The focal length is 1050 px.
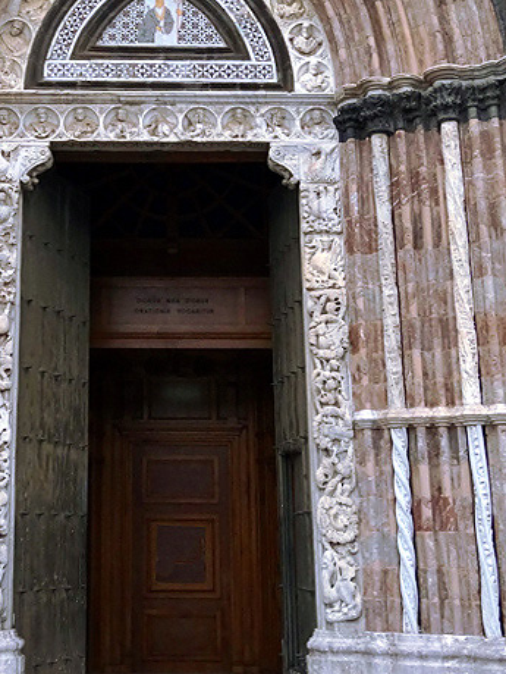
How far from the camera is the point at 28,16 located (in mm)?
7954

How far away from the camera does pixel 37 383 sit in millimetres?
7867

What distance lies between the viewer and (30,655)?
299 inches

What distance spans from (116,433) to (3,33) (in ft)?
14.0

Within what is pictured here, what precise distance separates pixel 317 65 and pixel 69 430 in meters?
3.48

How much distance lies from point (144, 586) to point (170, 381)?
200cm

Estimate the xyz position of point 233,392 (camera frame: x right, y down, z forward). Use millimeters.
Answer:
(-200, 555, 10688)

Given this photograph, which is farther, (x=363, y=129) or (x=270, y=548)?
(x=270, y=548)

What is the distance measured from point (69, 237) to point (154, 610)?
3837mm

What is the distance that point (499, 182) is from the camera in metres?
7.35

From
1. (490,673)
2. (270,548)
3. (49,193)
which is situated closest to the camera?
(490,673)

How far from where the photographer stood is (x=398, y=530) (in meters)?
7.34

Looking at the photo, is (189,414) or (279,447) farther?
(189,414)

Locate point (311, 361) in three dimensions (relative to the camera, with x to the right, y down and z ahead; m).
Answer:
(0.42, 0.17, 7.75)

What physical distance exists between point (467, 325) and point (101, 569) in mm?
4648

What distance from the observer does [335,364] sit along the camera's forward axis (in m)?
7.70

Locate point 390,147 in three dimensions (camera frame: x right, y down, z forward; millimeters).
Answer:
(1009, -1389, 7681)

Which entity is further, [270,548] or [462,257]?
[270,548]

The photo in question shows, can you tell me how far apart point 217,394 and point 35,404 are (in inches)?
122

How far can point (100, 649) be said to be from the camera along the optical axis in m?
10.0

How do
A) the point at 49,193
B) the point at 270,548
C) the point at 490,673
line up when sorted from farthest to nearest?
1. the point at 270,548
2. the point at 49,193
3. the point at 490,673

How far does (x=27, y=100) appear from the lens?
7766 millimetres

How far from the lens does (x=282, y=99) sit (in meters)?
7.98
